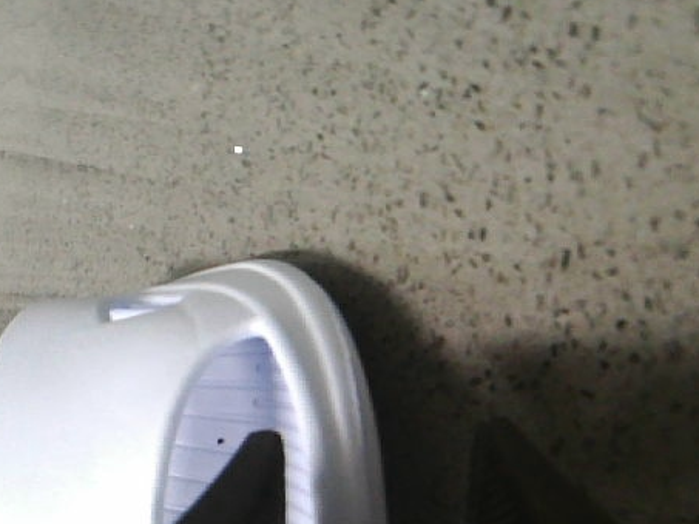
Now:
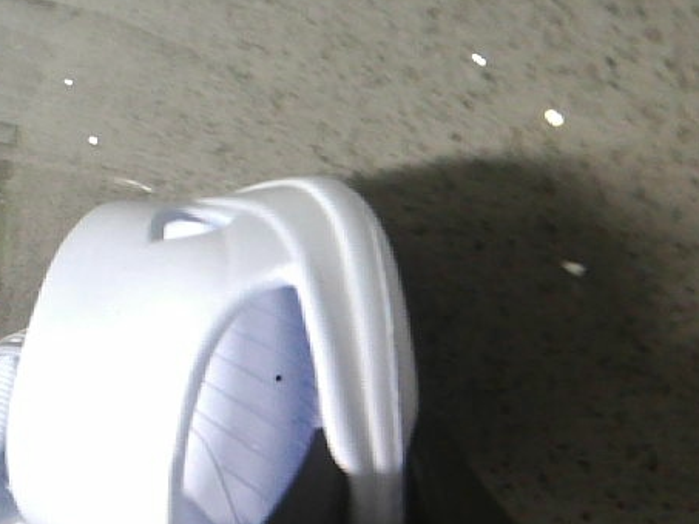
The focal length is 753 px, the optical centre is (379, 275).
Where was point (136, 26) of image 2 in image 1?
[11, 161]
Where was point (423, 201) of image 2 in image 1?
hidden
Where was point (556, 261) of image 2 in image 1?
hidden
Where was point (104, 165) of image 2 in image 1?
out of view
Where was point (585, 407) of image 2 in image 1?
hidden
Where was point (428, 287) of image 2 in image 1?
hidden
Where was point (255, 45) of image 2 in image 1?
[99, 161]
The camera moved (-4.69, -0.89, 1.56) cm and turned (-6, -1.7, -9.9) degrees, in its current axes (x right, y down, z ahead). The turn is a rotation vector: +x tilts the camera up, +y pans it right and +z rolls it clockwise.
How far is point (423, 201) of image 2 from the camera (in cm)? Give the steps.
In image 1: hidden, so can't triangulate
Depth by eye ≈ 21.2 cm
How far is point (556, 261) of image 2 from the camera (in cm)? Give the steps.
In image 1: hidden, so can't triangulate
Depth by eye ≈ 17.3 cm
